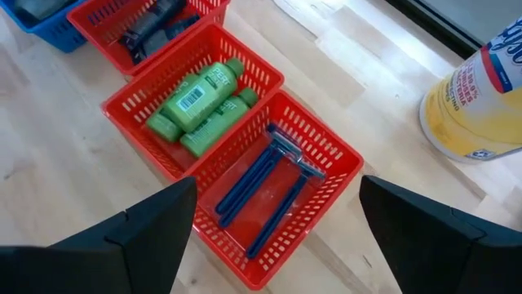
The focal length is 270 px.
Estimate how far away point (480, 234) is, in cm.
6.0
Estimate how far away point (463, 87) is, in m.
0.26
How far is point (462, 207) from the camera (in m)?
0.30
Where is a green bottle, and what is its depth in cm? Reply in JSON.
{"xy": [198, 140], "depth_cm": 27.7}
